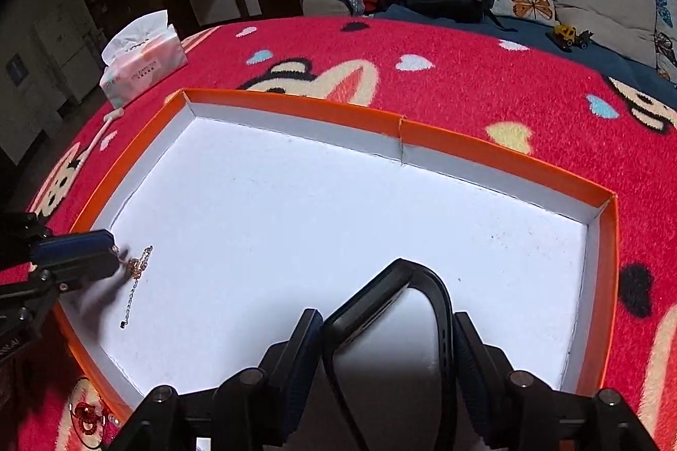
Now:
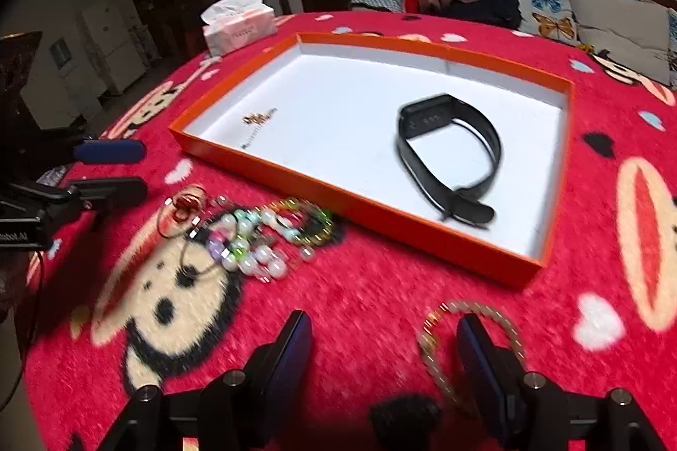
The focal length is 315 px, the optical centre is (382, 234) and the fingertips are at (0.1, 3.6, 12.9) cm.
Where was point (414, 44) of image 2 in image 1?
[348, 110]
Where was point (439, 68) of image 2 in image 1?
[389, 151]
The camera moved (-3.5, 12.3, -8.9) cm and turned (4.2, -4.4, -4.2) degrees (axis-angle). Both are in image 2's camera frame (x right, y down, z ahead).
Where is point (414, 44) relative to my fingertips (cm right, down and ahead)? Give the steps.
In image 1: (348, 110)
Lens distortion: too large to triangulate
Estimated depth ≈ 25.8 cm
Right of the camera ≈ 3.1 cm
Down from the camera ≈ -18.0 cm
Offset = (right, down, depth) − fingertips = (3.1, -18.0, 25.8) − (0.1, 3.6, 12.9) = (3.0, -21.6, 12.9) cm
Would the fingertips close on that exact spot? no
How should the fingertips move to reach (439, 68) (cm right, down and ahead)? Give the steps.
In image 1: (389, 151)
Lens distortion: too large to triangulate
Estimated depth ≈ 26.3 cm
Right of the camera ≈ 5.4 cm
Down from the camera ≈ -15.7 cm
Offset = (right, down, depth) − fingertips = (5.4, -15.7, 26.3) − (0.1, 3.6, 12.9) = (5.3, -19.3, 13.4) cm
Would the fingertips close on that exact spot? no
